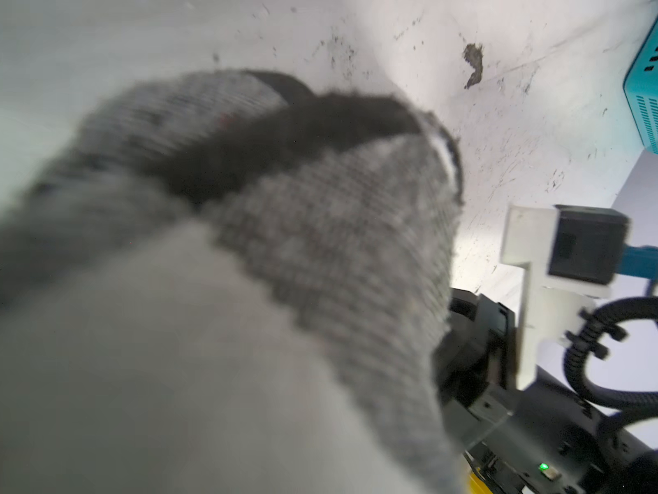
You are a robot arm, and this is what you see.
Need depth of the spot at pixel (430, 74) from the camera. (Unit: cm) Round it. 19 cm.
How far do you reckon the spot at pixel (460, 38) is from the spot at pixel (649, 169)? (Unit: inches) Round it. 25 in.
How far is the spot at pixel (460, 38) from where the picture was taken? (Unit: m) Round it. 0.19 m.
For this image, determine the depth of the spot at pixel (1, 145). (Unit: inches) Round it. 4 in.
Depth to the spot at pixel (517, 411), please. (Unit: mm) 154 mm.
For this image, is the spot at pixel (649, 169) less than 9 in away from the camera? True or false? False.
